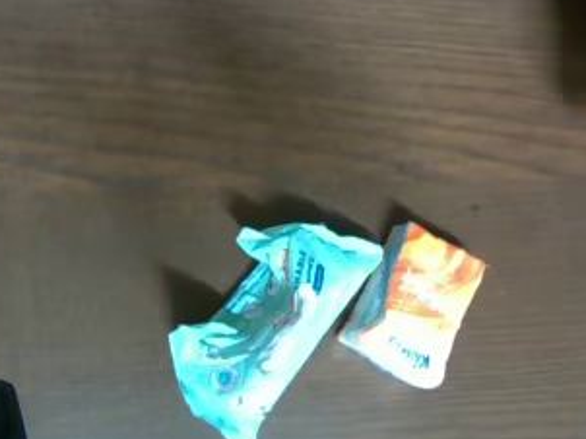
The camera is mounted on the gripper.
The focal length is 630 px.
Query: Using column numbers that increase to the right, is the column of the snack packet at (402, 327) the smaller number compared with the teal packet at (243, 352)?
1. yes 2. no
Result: 2
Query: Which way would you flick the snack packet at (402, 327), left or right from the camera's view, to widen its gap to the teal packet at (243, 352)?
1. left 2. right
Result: 2
